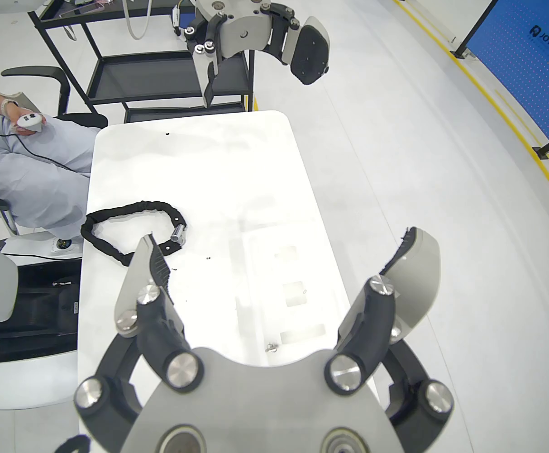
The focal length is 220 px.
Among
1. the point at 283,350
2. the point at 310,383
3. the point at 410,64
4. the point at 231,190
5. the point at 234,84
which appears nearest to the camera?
the point at 310,383

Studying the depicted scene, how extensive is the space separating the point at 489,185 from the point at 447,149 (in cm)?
40.0

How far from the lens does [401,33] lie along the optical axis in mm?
2274

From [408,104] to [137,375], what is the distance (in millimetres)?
2350

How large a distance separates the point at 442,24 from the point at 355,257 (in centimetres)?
332.2

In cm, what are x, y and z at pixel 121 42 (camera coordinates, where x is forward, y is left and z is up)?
(167.1, 129.5, 156.1)

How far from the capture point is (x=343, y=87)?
173.4cm

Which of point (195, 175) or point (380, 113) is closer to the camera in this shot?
point (195, 175)

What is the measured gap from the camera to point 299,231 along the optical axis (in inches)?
20.54

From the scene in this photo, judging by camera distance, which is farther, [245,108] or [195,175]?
[245,108]

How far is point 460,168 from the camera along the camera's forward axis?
5.066 ft

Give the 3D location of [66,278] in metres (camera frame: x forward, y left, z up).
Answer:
(0.753, 0.769, -0.195)

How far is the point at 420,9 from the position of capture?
2.555 meters

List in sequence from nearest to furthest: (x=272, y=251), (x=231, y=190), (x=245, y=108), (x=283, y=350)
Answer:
(x=283, y=350), (x=272, y=251), (x=231, y=190), (x=245, y=108)

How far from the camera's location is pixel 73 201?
620 mm

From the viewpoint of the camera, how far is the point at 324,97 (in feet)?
5.432

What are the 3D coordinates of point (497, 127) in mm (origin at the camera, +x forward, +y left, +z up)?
(1815, -2044, 903)

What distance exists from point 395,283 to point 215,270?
0.473 m

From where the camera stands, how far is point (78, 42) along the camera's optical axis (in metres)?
1.665

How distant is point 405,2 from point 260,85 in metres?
2.934

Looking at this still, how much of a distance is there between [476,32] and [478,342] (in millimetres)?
3022

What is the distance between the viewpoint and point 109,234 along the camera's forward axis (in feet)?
1.659

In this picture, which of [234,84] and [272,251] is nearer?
[272,251]
